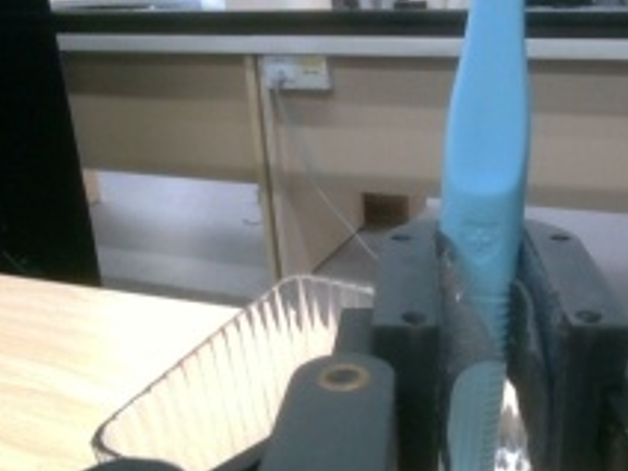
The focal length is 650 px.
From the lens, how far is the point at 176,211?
247.2 cm

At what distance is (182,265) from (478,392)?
6.566 ft

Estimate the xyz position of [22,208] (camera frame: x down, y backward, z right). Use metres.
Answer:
(-0.051, -1.309, -0.539)

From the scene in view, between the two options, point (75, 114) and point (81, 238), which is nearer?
point (81, 238)

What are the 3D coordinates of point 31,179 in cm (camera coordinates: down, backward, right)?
(-10.3, -127.0, -50.8)

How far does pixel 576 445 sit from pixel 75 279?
135.2 centimetres

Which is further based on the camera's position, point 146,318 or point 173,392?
point 146,318

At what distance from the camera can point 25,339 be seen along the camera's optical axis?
0.448 meters

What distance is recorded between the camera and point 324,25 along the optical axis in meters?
0.988

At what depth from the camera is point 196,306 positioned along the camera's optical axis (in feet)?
1.527

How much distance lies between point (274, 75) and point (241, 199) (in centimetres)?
109.5

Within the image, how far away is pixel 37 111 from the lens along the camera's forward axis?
3.945 feet

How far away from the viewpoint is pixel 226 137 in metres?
1.567

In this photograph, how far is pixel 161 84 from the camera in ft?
5.154

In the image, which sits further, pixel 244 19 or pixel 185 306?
pixel 244 19

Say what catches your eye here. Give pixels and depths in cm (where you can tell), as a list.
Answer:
- toothbrush (487, 99)
- cup (235, 371): 21.6 cm

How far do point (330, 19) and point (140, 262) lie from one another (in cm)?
130.1

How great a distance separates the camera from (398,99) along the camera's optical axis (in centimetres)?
137.8
